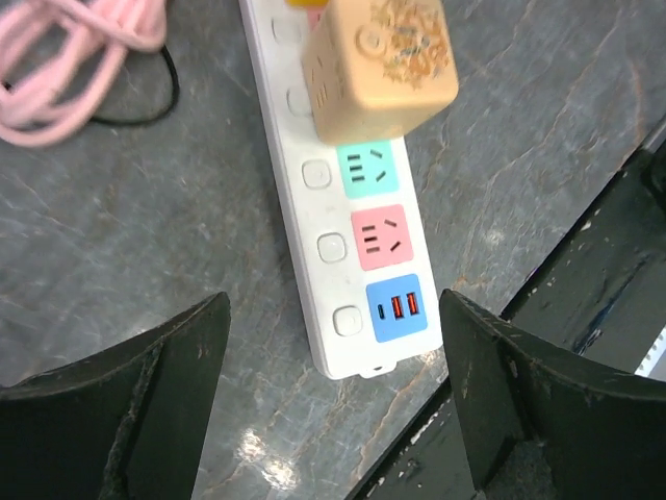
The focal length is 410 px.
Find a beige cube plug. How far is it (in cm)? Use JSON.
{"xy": [380, 65], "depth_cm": 17.7}
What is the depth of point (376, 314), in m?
0.233
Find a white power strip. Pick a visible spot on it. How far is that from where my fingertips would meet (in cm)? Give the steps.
Where the fingertips would meet: at (334, 302), depth ≈ 14.9 cm
White power strip: at (331, 249), depth ≈ 22.7 cm
Forward = object depth − fingertip depth = 22.7 − 14.9 = 7.8 cm
Right of the fingertips ≈ -0.3 cm
Down from the fingertips ≈ -2.0 cm
Straight-line distance = √(forward² + right² + down²) = √(7.8² + (-0.3)² + (-2.0)²) = 8.1 cm
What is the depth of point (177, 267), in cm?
23.2
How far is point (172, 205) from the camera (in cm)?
23.3
